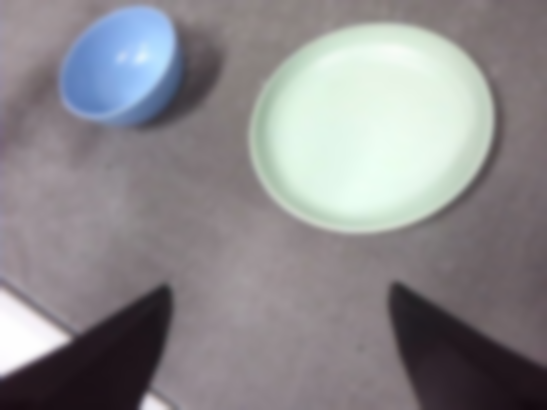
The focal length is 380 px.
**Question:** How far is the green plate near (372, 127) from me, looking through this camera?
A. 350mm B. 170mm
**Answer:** A

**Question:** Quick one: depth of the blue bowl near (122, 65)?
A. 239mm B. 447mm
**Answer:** B

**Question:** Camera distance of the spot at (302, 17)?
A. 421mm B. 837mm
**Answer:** A

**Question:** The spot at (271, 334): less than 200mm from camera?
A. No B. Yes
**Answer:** A

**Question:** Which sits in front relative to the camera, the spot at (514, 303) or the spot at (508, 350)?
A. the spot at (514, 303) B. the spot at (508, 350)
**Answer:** B

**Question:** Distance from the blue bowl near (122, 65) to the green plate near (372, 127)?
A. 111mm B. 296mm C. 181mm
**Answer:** B

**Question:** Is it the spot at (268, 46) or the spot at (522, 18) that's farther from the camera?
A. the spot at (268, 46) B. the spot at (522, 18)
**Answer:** A

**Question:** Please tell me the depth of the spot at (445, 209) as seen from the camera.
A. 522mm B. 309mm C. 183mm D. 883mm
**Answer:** B

